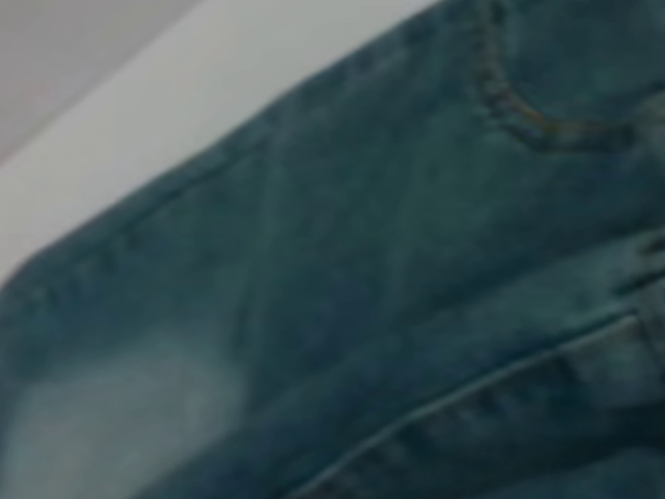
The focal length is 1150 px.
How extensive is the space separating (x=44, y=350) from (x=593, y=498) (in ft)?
1.107

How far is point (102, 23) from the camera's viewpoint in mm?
577

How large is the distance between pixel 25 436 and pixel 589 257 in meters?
0.331

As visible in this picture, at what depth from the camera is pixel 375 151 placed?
0.401 m

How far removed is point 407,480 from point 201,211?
7.98 inches

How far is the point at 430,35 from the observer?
15.65 inches

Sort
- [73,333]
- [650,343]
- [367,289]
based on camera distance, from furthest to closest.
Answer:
[73,333] → [367,289] → [650,343]

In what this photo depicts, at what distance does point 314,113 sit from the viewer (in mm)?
440

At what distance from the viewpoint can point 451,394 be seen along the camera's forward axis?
0.300m

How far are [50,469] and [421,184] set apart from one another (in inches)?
8.77

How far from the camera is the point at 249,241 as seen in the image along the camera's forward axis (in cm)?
44.6

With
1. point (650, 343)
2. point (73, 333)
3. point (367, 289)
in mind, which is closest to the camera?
point (650, 343)

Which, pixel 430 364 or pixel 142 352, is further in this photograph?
pixel 142 352

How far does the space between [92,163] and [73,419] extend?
0.141 meters

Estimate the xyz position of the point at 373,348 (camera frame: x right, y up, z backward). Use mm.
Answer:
(11, -28, -323)

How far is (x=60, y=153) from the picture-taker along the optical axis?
62.1 centimetres

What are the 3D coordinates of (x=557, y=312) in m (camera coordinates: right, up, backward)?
(0.054, -0.015, -0.277)

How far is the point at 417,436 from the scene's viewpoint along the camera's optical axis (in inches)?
12.13

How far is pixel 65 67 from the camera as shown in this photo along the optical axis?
60.6 centimetres

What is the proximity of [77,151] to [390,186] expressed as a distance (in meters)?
0.266

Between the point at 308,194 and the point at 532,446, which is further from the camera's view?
the point at 308,194

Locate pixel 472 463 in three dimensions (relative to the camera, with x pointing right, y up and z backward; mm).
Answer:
(36, -54, -295)

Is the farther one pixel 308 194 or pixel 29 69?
pixel 29 69
